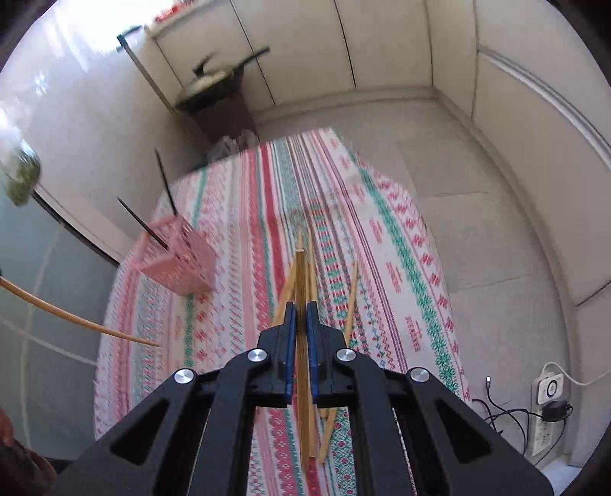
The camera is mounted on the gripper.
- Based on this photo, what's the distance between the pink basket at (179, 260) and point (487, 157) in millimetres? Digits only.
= 1003
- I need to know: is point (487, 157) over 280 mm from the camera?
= Yes
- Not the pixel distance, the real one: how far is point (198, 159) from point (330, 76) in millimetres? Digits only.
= 763
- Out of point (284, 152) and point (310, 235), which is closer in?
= point (310, 235)
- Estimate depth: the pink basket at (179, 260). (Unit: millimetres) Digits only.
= 264
